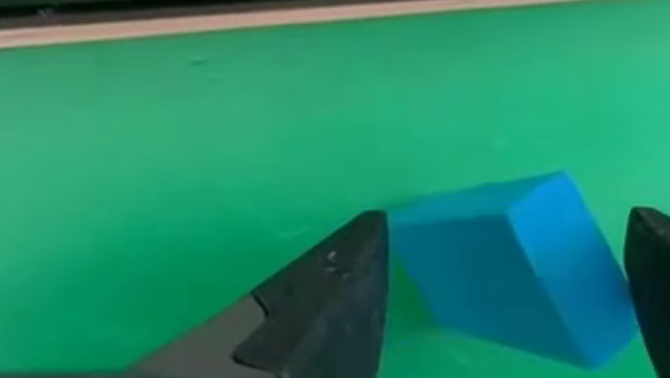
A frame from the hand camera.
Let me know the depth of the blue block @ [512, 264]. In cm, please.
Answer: Relative to the camera, the blue block @ [512, 264] sits at a depth of 10.1 cm.
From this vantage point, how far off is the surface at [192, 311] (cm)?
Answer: The surface at [192, 311] sits 13.5 cm from the camera.
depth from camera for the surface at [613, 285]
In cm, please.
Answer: The camera is separated from the surface at [613, 285] by 10.0 cm.
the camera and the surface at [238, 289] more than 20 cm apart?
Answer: no
